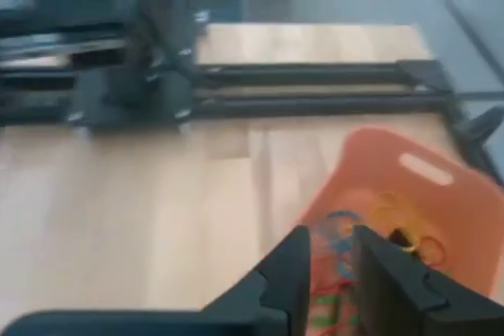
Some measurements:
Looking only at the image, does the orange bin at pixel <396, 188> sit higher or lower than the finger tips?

Higher

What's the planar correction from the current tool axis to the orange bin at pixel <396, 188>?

Right 0.090 meters, then down 0.060 meters

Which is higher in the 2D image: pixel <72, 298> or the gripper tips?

The gripper tips

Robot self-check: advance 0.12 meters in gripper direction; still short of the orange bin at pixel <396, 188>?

Yes

